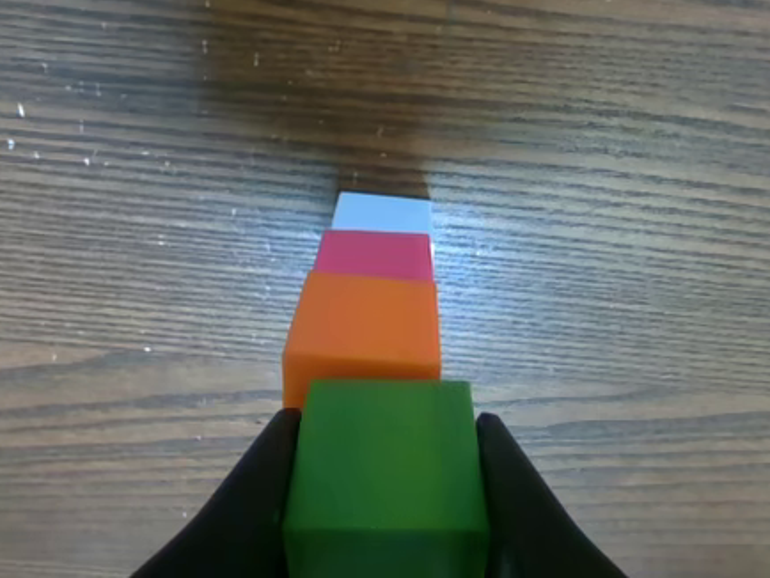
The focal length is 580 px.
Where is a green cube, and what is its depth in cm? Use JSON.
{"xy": [387, 509], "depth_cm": 7.8}
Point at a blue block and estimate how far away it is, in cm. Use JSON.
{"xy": [371, 213], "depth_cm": 15.3}
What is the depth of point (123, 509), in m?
0.230
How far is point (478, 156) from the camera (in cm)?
15.6
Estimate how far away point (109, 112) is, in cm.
15.2
